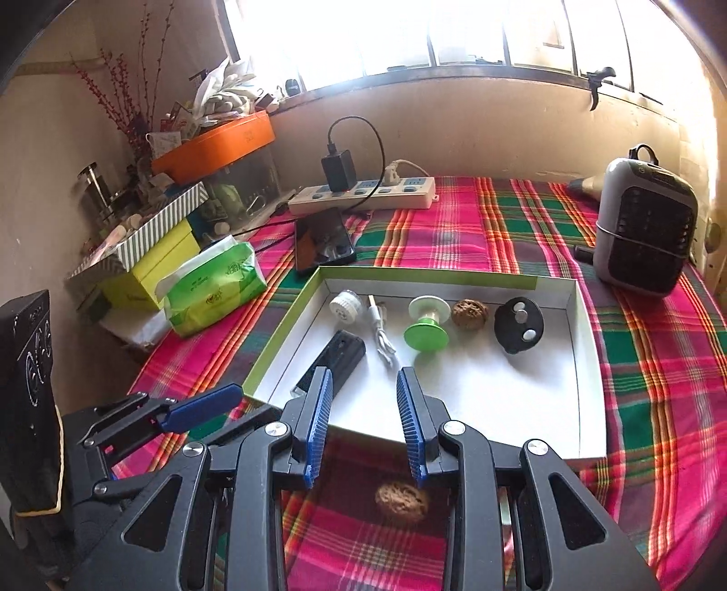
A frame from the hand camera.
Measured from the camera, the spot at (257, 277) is 31.1 centimeters away.
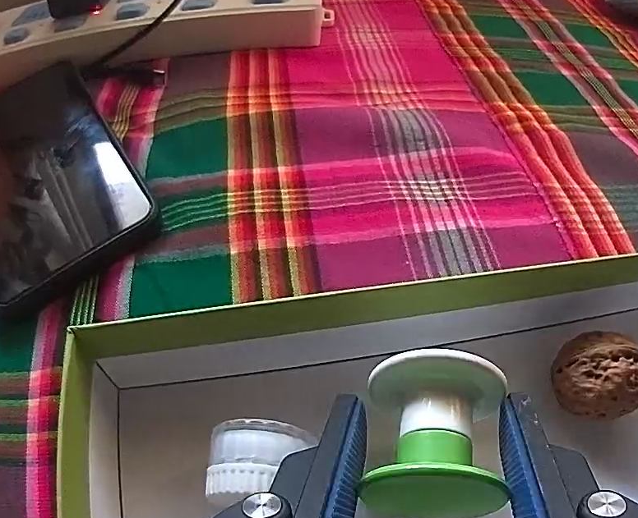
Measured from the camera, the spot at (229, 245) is 17.8 centimeters away.
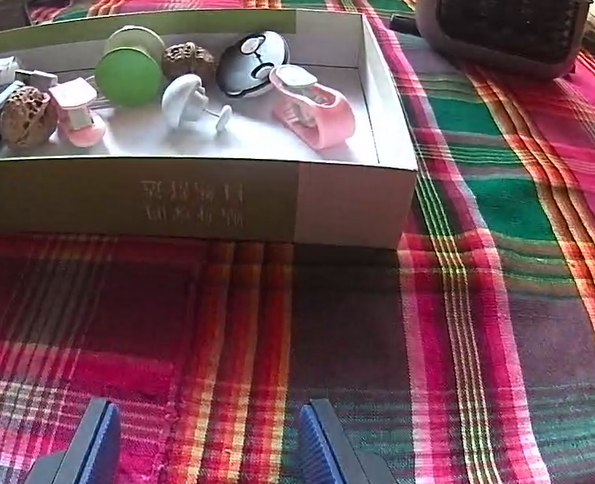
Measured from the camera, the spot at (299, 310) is 15.3 centimeters away.
